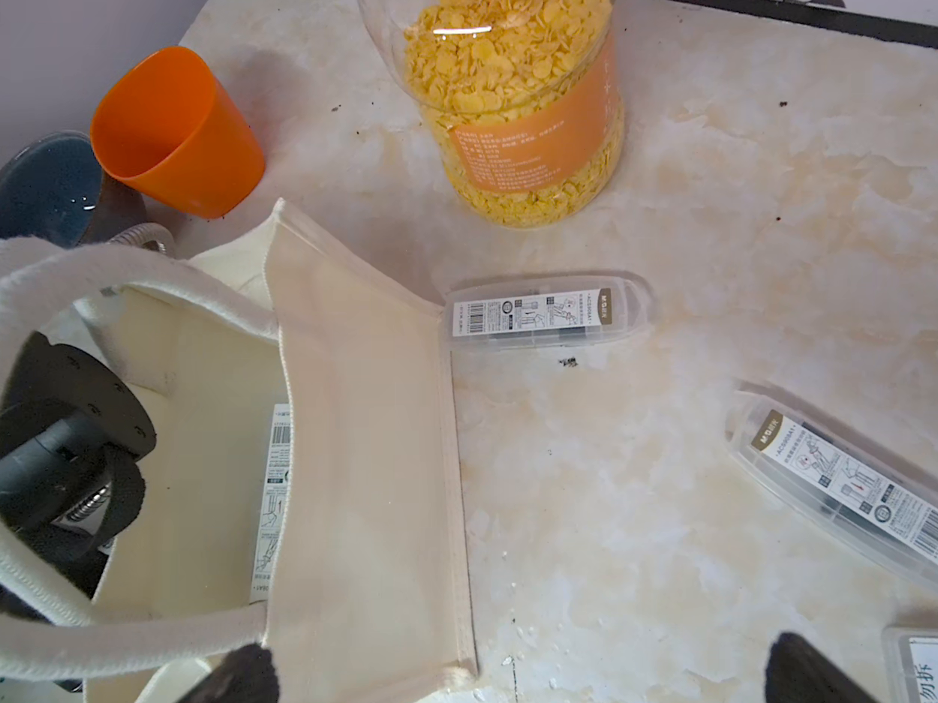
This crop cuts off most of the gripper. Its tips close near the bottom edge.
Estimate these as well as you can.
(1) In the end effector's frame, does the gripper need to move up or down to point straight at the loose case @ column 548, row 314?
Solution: down
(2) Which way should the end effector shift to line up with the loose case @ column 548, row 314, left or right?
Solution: right
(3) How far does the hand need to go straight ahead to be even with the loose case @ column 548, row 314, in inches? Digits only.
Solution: 10.6
